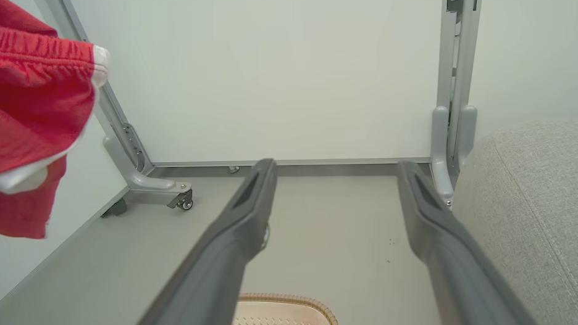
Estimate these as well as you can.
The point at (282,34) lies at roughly 74.2 centimetres from the camera.
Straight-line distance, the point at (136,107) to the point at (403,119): 81.0 centimetres.
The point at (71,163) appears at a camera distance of 84.5 centimetres.
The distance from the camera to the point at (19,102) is 17.7 centimetres.
